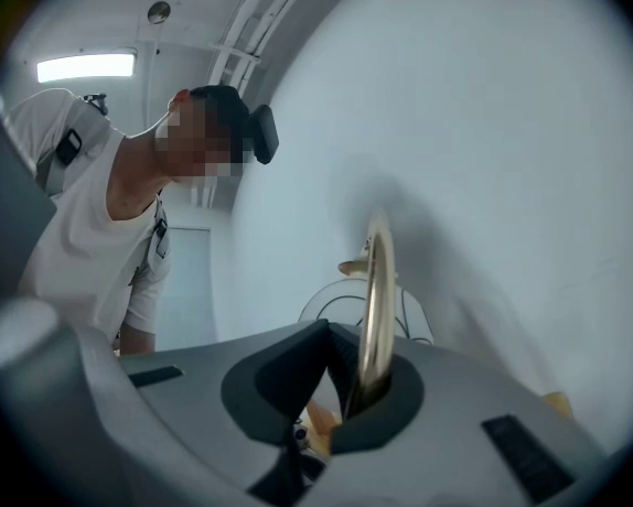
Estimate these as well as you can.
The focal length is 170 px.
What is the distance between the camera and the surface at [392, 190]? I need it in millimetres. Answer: Approx. 347 mm.
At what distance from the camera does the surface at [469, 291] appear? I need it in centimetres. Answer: Approx. 22.5 cm.
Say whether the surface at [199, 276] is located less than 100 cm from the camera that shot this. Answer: No.
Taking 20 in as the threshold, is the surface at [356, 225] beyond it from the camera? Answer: No.
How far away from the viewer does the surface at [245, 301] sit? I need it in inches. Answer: Approx. 62.7 in.
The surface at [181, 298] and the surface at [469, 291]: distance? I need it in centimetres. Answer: Approx. 266.8 cm.
